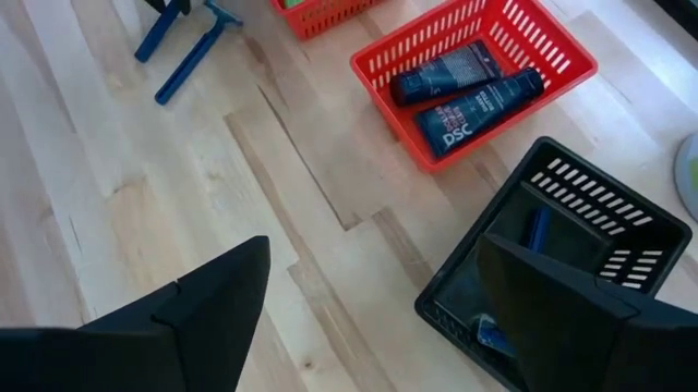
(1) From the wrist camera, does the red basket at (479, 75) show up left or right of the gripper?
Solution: right
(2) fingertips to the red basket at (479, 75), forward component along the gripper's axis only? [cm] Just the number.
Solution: 23.3
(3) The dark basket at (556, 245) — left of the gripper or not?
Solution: No
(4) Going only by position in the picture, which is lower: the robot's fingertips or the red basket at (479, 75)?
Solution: The robot's fingertips
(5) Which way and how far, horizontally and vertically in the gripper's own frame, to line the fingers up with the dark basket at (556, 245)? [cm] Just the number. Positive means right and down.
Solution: (15.4, 8.0)
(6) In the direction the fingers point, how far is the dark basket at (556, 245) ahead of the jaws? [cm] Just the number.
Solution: 15.1
